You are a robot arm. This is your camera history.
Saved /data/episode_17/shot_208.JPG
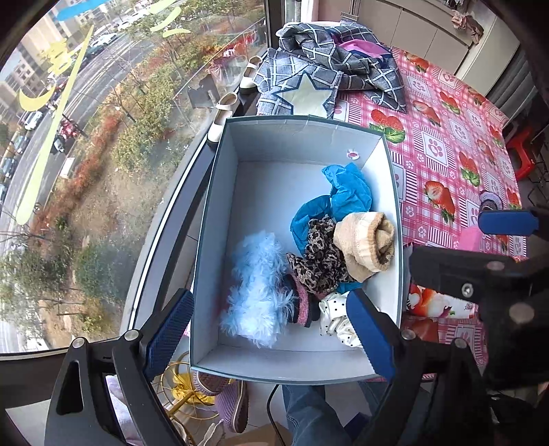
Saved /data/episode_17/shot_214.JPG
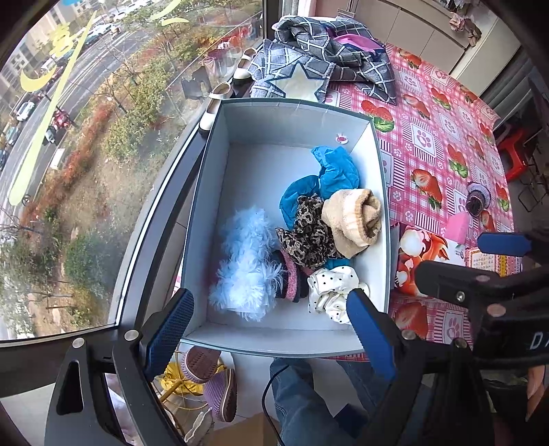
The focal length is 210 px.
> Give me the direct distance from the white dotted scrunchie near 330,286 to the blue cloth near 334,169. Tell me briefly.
Around 137 millimetres, point to point.
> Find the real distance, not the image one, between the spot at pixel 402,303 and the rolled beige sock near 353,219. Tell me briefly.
Straight line: 194 millimetres.
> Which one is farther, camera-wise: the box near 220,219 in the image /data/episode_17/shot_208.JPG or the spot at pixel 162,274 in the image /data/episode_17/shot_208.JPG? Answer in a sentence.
The spot at pixel 162,274 in the image /data/episode_17/shot_208.JPG is farther.
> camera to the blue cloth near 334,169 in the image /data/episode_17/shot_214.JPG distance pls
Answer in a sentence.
The depth is 238 millimetres.
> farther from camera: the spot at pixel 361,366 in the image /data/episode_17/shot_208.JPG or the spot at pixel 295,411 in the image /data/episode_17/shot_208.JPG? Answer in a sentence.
The more distant is the spot at pixel 295,411 in the image /data/episode_17/shot_208.JPG.
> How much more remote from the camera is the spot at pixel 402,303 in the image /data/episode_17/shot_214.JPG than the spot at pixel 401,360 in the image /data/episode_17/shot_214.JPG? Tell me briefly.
Around 216 millimetres, I think.
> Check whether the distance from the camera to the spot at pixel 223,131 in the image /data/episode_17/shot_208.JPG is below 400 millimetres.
Yes
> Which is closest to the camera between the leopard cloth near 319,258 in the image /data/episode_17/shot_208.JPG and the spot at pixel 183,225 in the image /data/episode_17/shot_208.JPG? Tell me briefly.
Going with the leopard cloth near 319,258 in the image /data/episode_17/shot_208.JPG.
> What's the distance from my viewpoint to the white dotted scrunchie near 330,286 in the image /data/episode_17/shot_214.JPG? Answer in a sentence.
It's about 216 millimetres away.
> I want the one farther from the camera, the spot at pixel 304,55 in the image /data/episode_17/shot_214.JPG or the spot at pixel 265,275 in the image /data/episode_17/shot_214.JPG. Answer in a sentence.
The spot at pixel 304,55 in the image /data/episode_17/shot_214.JPG lies farther out.
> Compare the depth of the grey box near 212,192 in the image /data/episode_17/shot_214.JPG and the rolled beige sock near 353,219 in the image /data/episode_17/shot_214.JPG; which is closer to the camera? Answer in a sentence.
That would be the rolled beige sock.
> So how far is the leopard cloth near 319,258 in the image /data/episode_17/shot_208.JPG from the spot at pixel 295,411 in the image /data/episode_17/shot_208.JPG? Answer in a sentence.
That's roughly 451 millimetres.
